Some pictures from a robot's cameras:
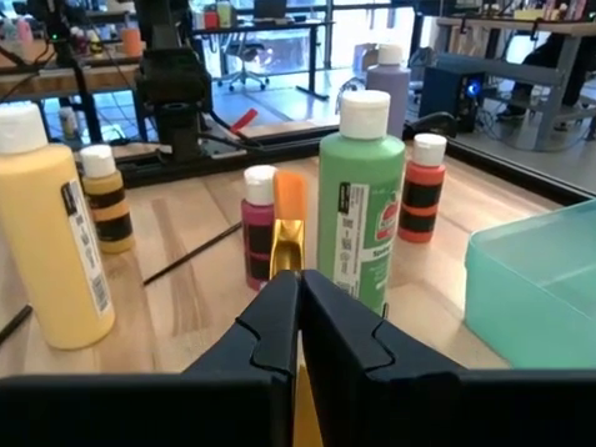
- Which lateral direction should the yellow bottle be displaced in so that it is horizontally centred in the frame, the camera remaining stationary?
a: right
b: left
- a: right
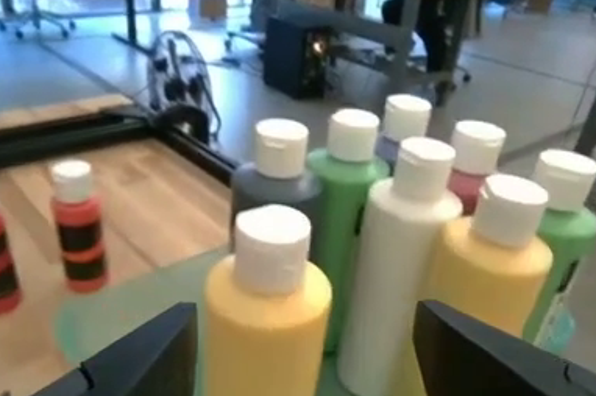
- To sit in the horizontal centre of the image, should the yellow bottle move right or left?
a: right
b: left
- b: left
